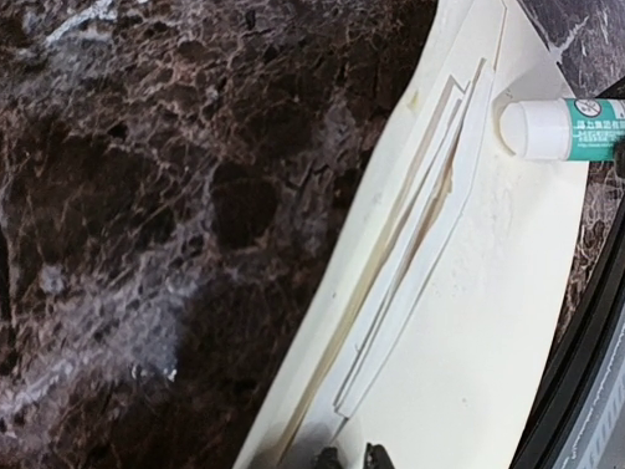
If this image were projected onto a thin screen and watched from in front of the screen, would the white cap @ x=534, y=126 appear to the right or left of the envelope?
=> right
Compared with panning left, does panning the camera right carry less or more chance of the envelope blocking the middle of the view?
=> more
Pulling a blind down over this picture from the top, which disappears first: the envelope or the white cap @ x=534, y=126?
=> the white cap
Stitching this image onto the right end of a panorama, would the white cap @ x=534, y=126 sit nearer the stitch line than the far edge?
=> no
